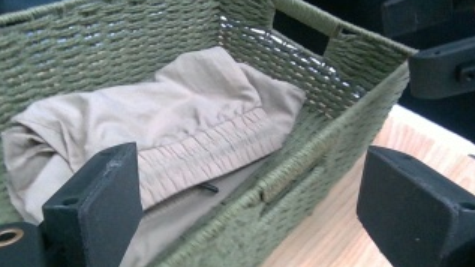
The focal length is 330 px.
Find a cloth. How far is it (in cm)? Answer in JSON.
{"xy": [206, 117], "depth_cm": 32.6}
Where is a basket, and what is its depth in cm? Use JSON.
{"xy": [90, 42], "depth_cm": 32.8}
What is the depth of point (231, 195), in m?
0.305
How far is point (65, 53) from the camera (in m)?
0.315
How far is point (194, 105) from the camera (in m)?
0.354
